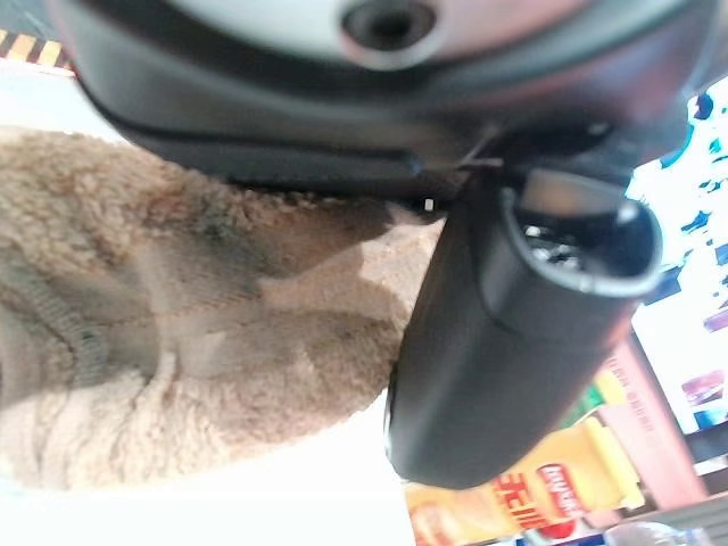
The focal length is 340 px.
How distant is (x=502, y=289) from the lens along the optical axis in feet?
0.191

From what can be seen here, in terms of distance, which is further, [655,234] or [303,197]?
[303,197]

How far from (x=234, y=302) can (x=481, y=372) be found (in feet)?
0.212

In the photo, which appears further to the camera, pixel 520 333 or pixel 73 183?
pixel 73 183

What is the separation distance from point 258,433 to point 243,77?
84 millimetres

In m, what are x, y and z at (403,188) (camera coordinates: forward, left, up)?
(0.087, -0.006, 0.026)

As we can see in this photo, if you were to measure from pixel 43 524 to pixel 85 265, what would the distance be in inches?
4.52

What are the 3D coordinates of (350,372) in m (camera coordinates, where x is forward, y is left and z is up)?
(0.094, 0.008, -0.022)

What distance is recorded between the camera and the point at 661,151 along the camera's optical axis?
0.197 feet

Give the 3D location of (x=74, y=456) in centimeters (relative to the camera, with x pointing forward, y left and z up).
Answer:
(8.8, 7.8, -4.2)

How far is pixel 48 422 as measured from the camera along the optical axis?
88 millimetres

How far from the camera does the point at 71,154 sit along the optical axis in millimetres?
88

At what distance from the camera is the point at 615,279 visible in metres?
0.058

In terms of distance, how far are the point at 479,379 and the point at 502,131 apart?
0.151 ft

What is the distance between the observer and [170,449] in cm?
9.4

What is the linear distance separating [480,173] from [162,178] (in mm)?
77

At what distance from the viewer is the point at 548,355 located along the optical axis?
0.064m

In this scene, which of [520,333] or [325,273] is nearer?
[520,333]

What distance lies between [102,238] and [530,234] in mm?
102

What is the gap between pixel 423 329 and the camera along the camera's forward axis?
0.080 metres

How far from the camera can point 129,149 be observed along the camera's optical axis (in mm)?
87
